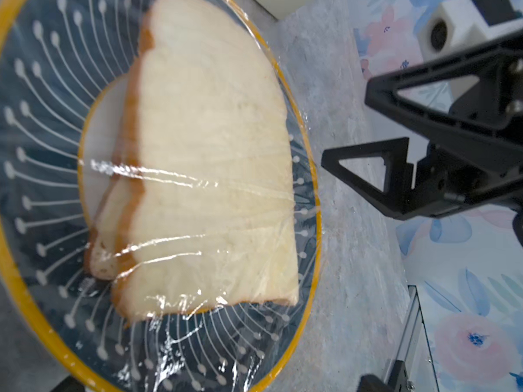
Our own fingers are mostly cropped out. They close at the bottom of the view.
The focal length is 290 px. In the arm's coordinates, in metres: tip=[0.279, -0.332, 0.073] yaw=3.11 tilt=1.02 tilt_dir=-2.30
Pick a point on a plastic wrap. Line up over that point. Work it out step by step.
Plastic wrap: pixel (181, 363)
Spot straight below the gripper: (163, 369)
Gap right in the image ≈ 0.010 m
Gap up in the image ≈ 0.001 m
Image right, in the arm's axes = (cos(yaw), sin(yaw)) = (cos(3.11), sin(3.11)) = (-1.000, 0.032)
Image up, in the arm's axes = (-sin(yaw), cos(yaw)) = (-0.032, -1.000)
Move = gap right * image right + gap up * image up = 0.010 * (-1.000, 0.032) + 0.001 * (-0.032, -1.000) = (-0.010, -0.001) m
New position = tip + move = (0.279, -0.332) + (-0.010, -0.001) = (0.269, -0.333) m
Length of the move = sqrt((-0.010)^2 + (-0.001)^2) = 0.010 m
Already lined up (within 0.02 m)? 0.010 < 0.02, so yes
